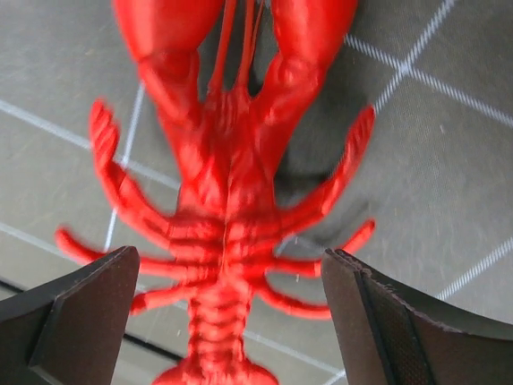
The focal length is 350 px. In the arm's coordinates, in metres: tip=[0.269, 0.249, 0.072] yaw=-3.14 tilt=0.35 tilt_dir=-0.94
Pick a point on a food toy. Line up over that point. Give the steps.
Food toy: pixel (226, 206)
Going straight down, the gripper lands at: (239, 228)
Offset right in the image ≈ -0.006 m
Offset up in the image ≈ 0.010 m
Image right, in the arm's axes = (cos(yaw), sin(yaw)) = (cos(-3.14), sin(-3.14)) = (-1.000, -0.002)
Image up, in the arm's axes = (-sin(yaw), cos(yaw)) = (0.002, -1.000)
Move = offset right · image right + offset up · image up = -0.006 · (-1.000, -0.002) + 0.010 · (0.002, -1.000) = (0.006, -0.010) m
New position = tip + move = (0.269, 0.249) + (0.006, -0.010) = (0.275, 0.239) m
Distance to move = √(0.006² + (-0.010)²) = 0.012 m
Lined up before the move (within 0.02 m)? 0.012 < 0.02, so yes
